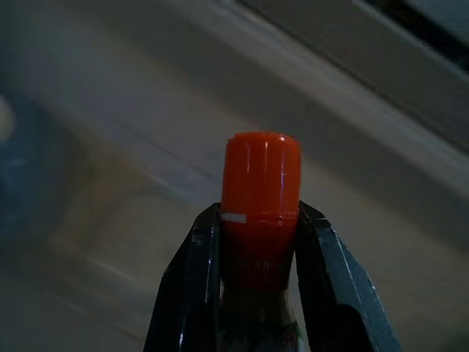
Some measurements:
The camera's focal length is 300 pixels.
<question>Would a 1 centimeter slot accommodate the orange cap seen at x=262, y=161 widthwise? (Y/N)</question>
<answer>N.</answer>
